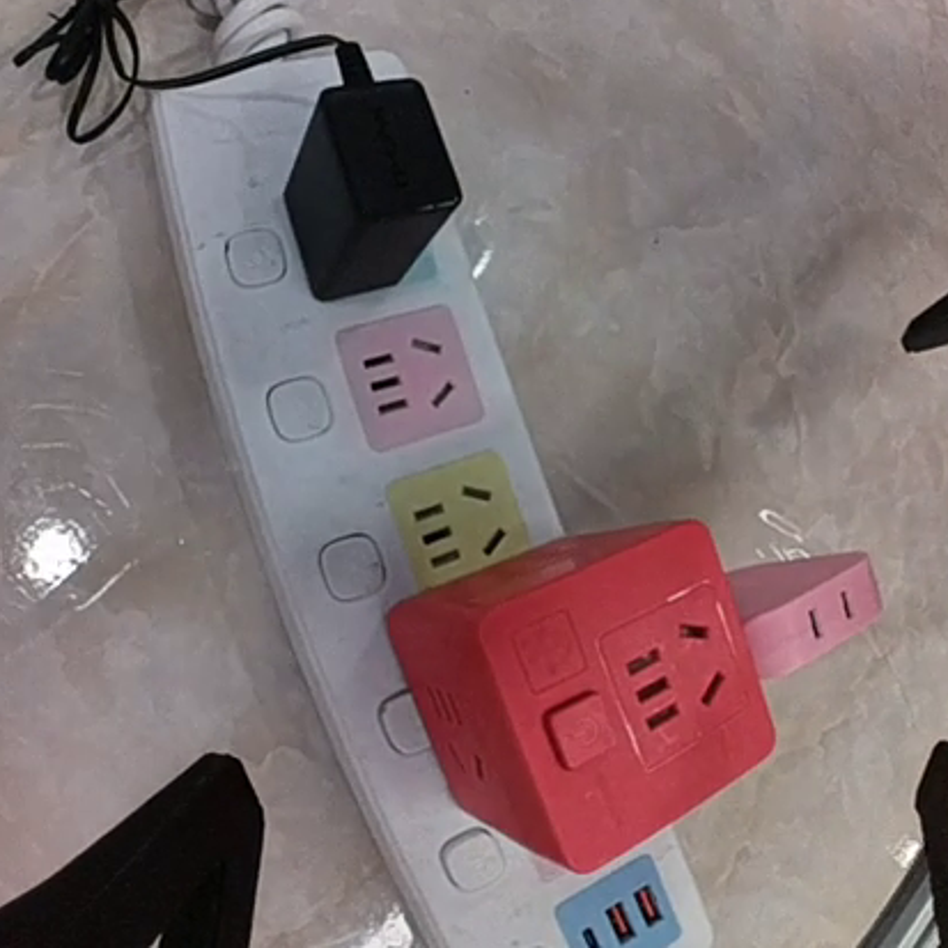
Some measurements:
From the jaws, the red plug located at column 806, row 604 is off to the right as seen in the photo.
Carrying the red cube adapter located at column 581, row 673 to the black plug located at column 373, row 191 means a horizontal move to the left in the frame.
Moving the red plug located at column 806, row 604 over to the socket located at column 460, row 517 requires a horizontal shift in the frame to the left.
Toward the red plug located at column 806, row 604, the black plug located at column 373, row 191 must move in the image in this vertical direction: down.
Sliding the socket over to the red cube adapter would move it in the image in this vertical direction: down.
